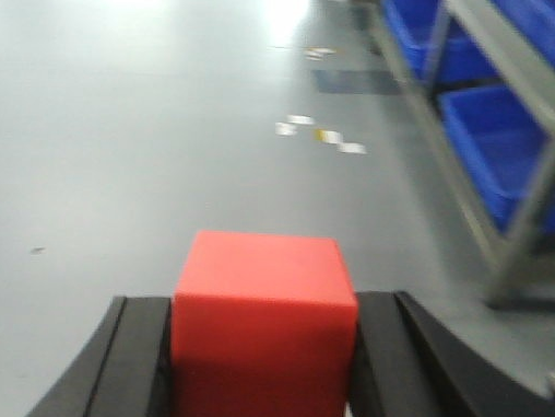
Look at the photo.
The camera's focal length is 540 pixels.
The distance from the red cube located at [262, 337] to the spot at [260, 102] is 1.87 meters.
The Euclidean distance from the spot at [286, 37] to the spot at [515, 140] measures 1.09 meters.
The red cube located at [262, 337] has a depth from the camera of 0.11 meters.
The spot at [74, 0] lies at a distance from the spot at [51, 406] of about 2.63 meters.
